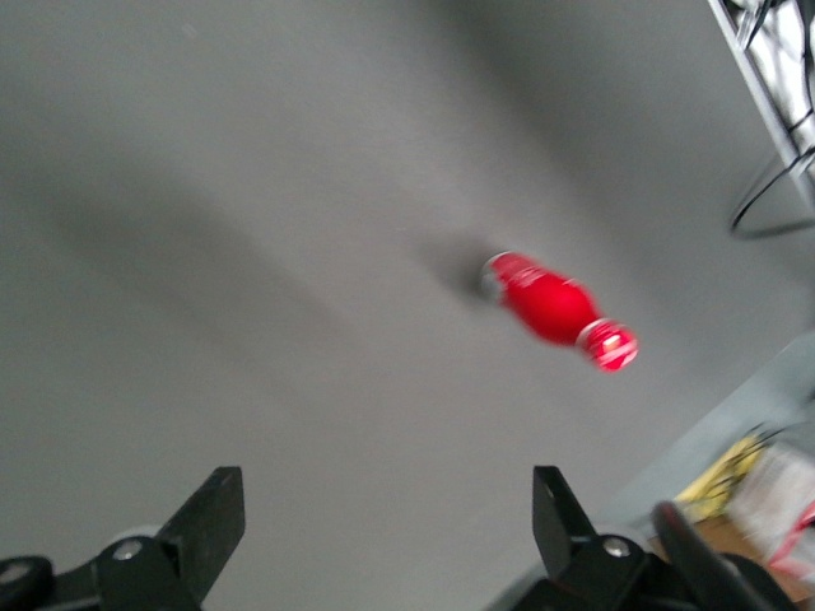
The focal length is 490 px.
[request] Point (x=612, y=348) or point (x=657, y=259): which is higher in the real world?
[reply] Point (x=612, y=348).
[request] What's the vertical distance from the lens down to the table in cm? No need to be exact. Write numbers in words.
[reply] Forty-three centimetres.
